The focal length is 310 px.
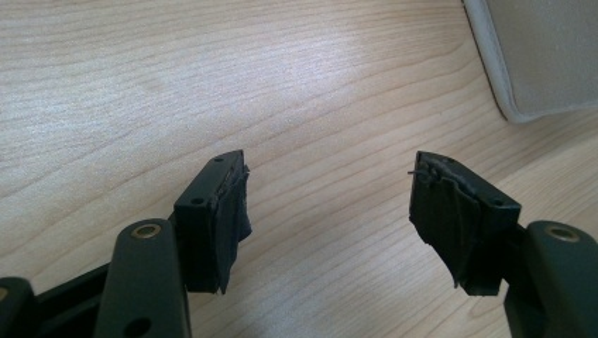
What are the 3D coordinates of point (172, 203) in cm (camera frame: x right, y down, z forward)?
(-4.3, 1.2, 10.4)

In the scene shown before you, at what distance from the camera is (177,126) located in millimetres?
106

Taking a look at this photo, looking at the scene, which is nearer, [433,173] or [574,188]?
[433,173]

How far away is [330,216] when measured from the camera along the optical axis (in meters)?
0.126

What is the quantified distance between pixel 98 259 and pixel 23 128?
0.045 metres

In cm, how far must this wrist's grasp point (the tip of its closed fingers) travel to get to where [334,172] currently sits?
1.7

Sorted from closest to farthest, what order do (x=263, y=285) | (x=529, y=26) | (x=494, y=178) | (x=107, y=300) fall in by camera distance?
(x=107, y=300), (x=263, y=285), (x=529, y=26), (x=494, y=178)

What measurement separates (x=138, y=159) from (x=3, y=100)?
0.039 meters

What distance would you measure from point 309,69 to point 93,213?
93 millimetres

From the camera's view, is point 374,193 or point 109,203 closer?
point 109,203

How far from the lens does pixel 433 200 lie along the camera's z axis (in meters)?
0.090

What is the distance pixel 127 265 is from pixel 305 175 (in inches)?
3.00

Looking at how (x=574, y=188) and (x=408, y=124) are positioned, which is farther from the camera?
(x=574, y=188)

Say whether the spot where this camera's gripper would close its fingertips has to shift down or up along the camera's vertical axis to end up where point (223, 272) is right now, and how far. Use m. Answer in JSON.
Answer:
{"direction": "down", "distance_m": 0.023}

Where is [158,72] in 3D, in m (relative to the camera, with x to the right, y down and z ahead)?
(-0.048, -0.033, 0.105)

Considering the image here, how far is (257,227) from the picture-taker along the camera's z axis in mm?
115

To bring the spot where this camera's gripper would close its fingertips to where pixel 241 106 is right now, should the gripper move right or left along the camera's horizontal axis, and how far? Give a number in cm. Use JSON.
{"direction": "left", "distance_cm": 3.1}

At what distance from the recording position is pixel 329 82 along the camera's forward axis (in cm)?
12.9

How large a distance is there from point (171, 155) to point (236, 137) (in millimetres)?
23

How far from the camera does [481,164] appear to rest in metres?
0.159

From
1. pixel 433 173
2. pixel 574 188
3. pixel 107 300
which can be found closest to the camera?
pixel 107 300

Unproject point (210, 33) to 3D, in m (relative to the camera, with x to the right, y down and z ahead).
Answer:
(-0.032, -0.050, 0.112)

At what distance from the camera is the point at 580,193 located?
19.0cm

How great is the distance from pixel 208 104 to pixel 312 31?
0.177ft

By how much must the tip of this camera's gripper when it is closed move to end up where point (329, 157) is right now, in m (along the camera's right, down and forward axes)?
(0.003, -0.007, 0.015)

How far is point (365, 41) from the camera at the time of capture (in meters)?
0.136

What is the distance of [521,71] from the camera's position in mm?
150
